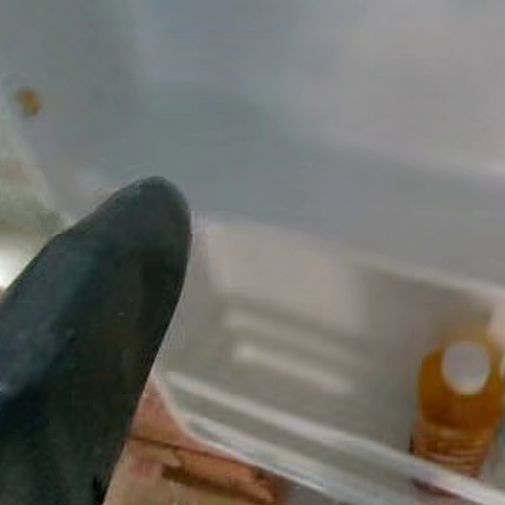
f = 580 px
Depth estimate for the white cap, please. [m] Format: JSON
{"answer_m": 0.384}
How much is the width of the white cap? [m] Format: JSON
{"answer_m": 0.031}
